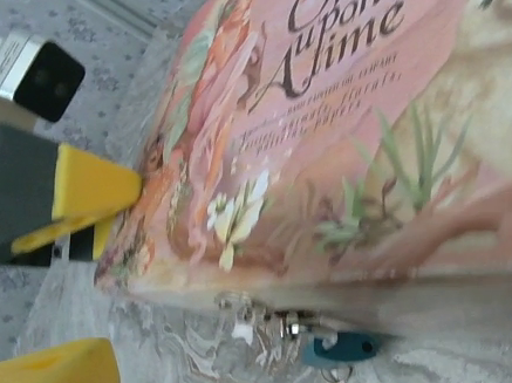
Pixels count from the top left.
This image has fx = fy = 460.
Give the horizontal offset in the image from the fingertips to the blue padlock @ 338,349. Roughly is fine.
right 7 millimeters
Would moving the gripper 100 millimeters in its pointing direction leave it still before the blue padlock @ 338,349?
A) Yes B) No
B
